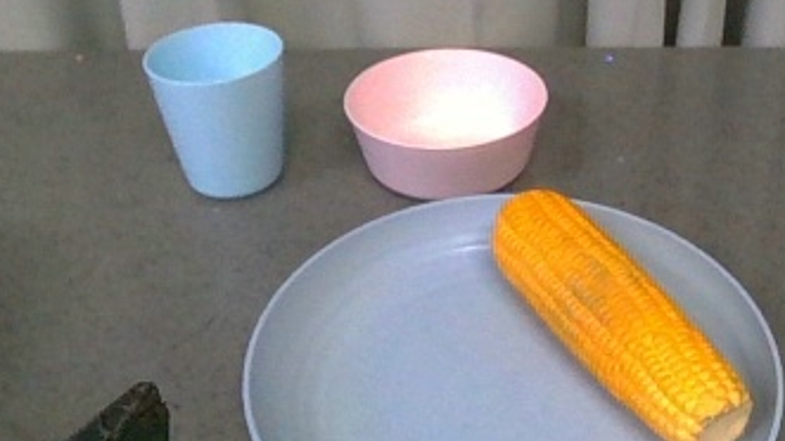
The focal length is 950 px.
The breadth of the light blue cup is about 6.9 cm.
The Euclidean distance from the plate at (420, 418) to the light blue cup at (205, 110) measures 21.8 cm.
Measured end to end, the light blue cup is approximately 10.3 cm.
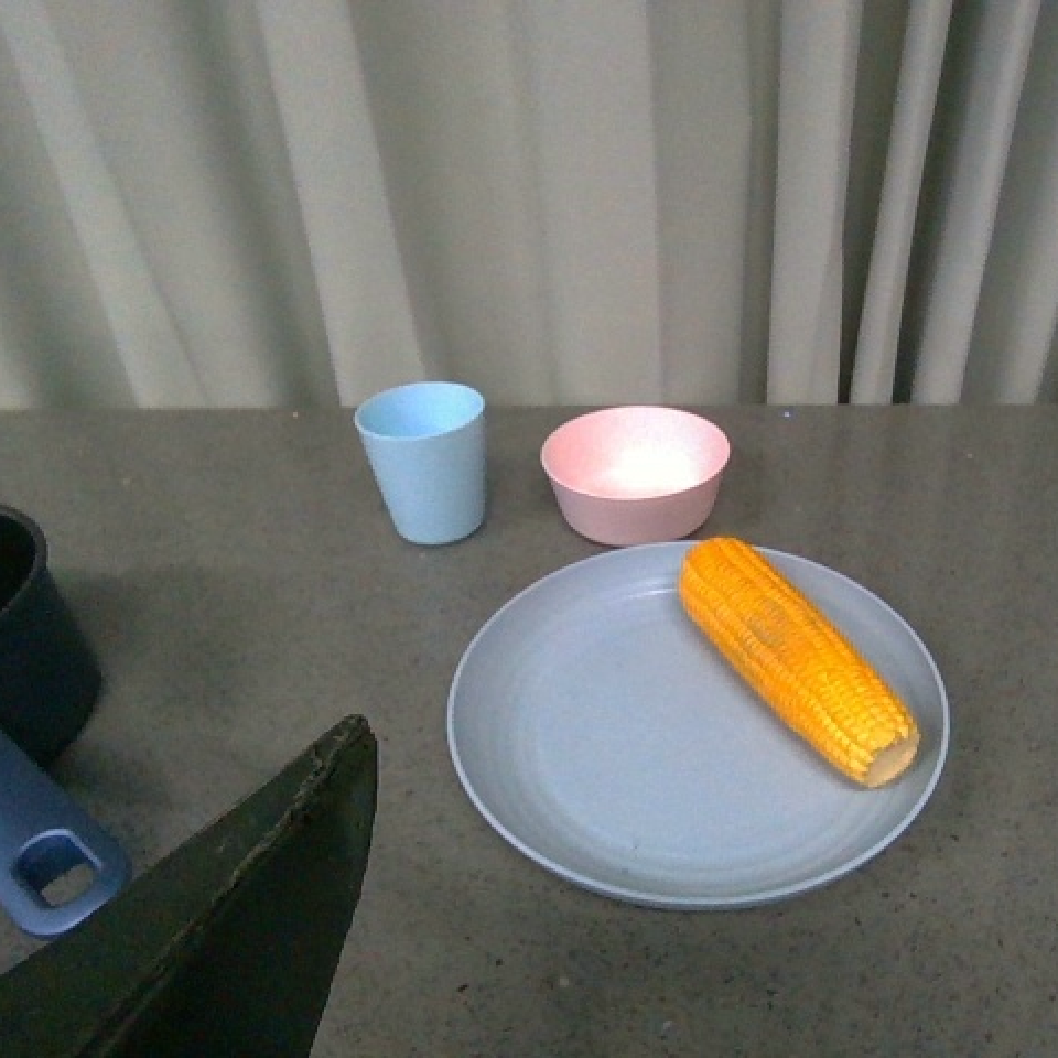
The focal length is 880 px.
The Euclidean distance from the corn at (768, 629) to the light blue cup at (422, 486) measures 23.9 cm.
